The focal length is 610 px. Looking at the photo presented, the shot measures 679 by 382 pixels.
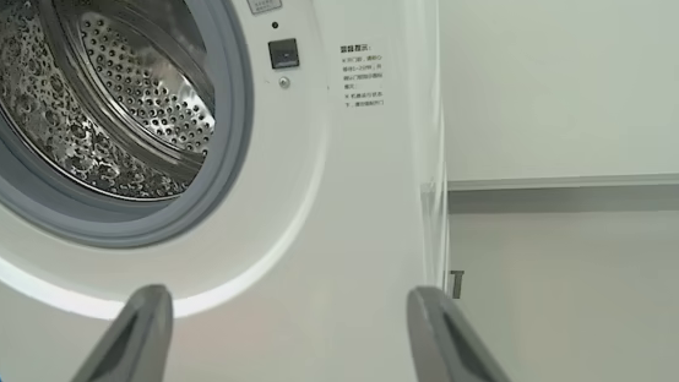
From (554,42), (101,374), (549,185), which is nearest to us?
(101,374)

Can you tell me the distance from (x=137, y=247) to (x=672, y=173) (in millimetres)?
872

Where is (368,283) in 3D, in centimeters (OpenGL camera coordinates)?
(2.4, -7.7, -50.1)

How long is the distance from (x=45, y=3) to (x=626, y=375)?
0.862 metres

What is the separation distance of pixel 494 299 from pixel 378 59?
22.24 inches

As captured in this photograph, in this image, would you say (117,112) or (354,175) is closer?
(354,175)

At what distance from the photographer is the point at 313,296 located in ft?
1.687

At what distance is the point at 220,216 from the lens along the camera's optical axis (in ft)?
1.690

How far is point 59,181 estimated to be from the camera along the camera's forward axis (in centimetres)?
59.6

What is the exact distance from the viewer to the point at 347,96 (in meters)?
0.434

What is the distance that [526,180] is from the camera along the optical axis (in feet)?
3.547

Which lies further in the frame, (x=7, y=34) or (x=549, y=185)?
(x=549, y=185)

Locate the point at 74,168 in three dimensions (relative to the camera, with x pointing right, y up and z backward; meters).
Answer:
(-0.290, 0.026, -0.632)

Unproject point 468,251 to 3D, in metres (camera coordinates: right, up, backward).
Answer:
(0.211, -0.101, -1.013)

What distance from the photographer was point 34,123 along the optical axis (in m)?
0.631

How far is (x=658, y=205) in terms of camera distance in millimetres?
1083

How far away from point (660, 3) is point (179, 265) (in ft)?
2.540

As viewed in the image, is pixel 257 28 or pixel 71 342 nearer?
pixel 257 28

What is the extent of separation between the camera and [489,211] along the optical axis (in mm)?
1129

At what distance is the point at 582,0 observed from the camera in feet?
3.050

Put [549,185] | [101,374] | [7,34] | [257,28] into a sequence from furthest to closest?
[549,185] → [7,34] → [257,28] → [101,374]

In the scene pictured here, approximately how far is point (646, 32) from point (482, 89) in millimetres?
237

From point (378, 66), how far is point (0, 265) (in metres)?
0.429
